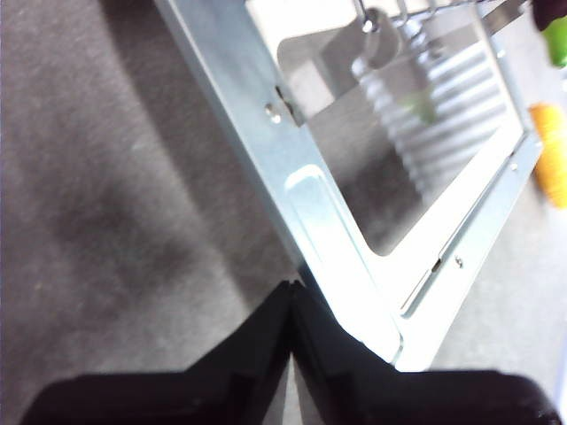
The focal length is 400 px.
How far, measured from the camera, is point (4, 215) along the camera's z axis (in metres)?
0.113

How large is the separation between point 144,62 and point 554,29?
23.2 centimetres

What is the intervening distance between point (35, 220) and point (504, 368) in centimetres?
35.5

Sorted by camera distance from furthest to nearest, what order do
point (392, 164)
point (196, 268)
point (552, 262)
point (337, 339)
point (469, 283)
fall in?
point (552, 262) > point (392, 164) > point (469, 283) > point (196, 268) > point (337, 339)

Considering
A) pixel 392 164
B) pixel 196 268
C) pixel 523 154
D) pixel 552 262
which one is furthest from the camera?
pixel 552 262

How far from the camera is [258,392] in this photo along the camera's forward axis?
0.248 ft

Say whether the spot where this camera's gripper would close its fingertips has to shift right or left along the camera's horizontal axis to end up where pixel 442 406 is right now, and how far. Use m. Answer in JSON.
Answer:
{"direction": "right", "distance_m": 0.018}

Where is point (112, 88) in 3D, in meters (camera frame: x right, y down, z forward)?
(-0.062, -0.043, 0.140)

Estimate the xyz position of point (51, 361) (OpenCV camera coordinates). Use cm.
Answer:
(-6.8, 4.2, 11.5)

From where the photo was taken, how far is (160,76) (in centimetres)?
15.5

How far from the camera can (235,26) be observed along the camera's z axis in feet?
0.385

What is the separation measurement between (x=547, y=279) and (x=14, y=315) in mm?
510

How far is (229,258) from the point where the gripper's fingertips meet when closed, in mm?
48

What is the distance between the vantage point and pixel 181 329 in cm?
14.3

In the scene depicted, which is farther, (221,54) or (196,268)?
(196,268)

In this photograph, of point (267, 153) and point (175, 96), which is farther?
point (175, 96)

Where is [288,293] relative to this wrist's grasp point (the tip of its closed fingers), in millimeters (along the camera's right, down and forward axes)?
(-1, -6, -5)

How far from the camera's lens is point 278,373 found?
97 mm

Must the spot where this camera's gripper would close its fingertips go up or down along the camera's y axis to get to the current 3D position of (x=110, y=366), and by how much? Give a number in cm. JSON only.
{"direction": "down", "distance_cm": 1.8}

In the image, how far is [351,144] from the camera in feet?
0.749

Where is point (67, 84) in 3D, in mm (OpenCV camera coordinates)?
(-72, -42, 130)

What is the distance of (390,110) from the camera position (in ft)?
0.827

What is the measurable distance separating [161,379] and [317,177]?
84 millimetres

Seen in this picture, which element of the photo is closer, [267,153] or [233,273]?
[267,153]

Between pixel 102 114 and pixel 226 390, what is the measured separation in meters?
0.114

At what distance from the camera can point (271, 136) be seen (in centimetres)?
11.8

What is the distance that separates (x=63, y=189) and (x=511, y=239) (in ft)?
1.302
